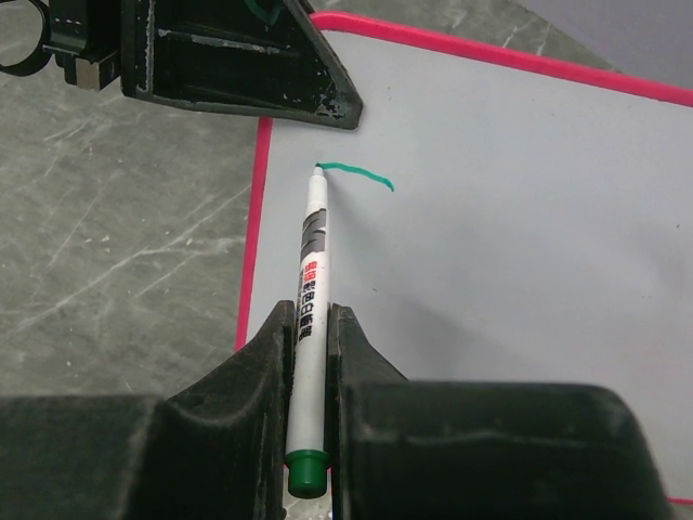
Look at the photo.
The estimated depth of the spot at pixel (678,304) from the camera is 0.265 meters.
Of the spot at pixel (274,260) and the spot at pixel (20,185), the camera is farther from the spot at pixel (20,185).
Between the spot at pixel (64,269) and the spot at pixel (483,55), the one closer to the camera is the spot at pixel (483,55).
